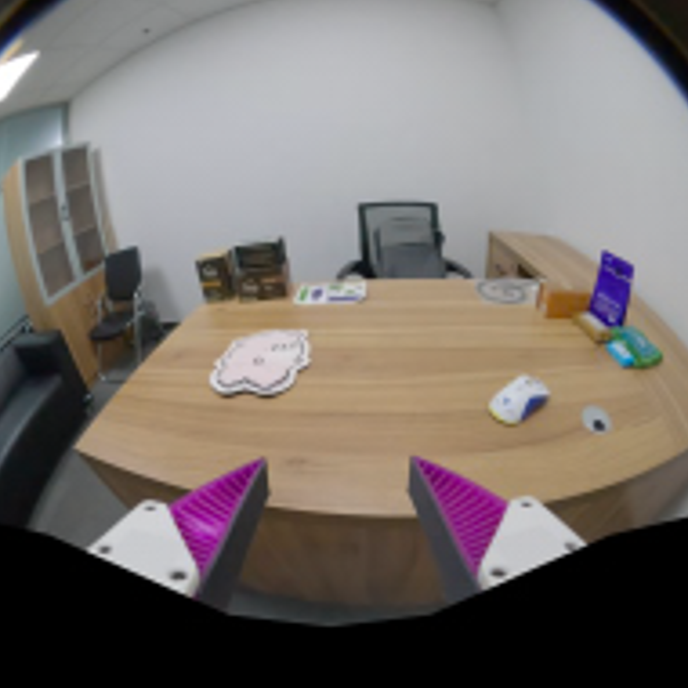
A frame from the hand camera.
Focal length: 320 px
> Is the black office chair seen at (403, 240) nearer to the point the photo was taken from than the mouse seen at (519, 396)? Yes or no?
no
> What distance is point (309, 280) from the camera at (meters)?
2.15
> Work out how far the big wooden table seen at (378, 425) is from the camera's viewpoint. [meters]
0.46
